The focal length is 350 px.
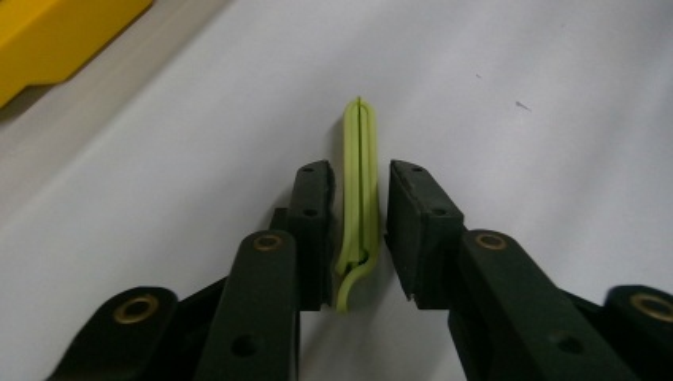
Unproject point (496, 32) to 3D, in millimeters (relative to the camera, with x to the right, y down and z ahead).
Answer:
(64, -63, 137)

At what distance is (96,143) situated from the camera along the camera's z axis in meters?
0.125

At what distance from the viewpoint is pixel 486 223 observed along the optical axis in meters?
0.112

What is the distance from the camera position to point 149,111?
12.9 cm

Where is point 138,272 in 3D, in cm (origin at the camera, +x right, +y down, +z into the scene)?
(-6.3, 2.6, 11.0)

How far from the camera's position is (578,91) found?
0.415 feet

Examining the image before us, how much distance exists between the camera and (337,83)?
13.1 cm

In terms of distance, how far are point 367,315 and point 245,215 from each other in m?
0.051

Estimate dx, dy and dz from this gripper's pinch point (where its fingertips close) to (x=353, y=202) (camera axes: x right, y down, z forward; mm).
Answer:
(-5, 1, -17)

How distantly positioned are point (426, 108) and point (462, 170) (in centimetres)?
2.7

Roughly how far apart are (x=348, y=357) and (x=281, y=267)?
2.08 inches

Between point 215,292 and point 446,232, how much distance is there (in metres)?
0.049

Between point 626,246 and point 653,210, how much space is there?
0.054 feet

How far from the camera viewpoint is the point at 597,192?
0.114 metres

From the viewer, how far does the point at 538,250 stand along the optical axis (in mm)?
108

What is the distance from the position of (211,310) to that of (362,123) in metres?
0.065

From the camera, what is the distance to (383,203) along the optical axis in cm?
10.6

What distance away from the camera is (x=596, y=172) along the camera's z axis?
0.116 metres

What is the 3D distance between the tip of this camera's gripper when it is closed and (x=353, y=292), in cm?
3.0

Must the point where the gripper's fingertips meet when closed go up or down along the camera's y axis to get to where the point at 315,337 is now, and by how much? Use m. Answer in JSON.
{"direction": "down", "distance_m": 0.041}

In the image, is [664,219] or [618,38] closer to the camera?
[664,219]

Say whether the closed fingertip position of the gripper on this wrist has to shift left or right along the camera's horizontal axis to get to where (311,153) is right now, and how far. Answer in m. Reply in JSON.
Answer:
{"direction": "left", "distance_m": 0.019}

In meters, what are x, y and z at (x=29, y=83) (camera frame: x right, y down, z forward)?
(-0.112, -0.039, 0.125)
